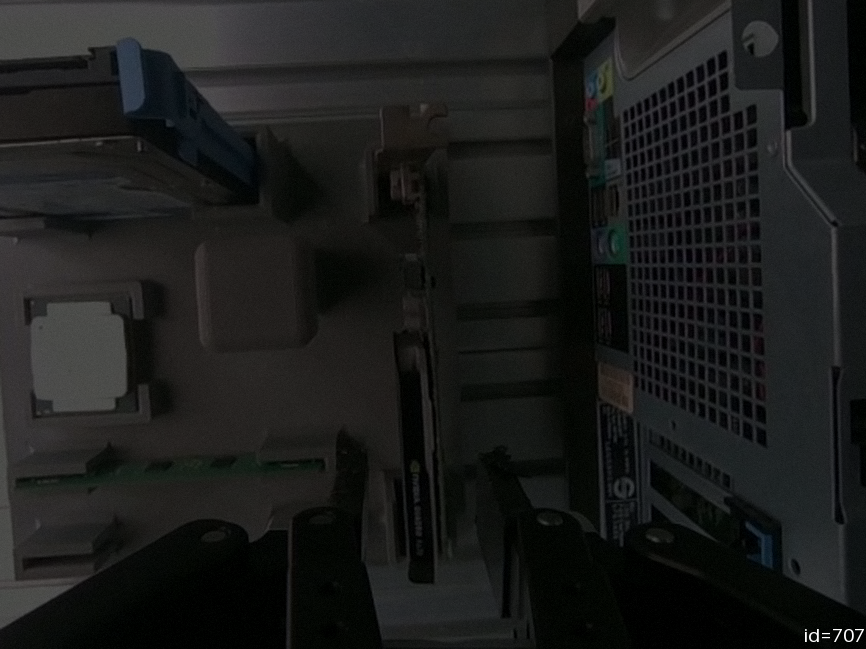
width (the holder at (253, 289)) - 3.0 cm
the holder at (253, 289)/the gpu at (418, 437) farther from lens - the gpu
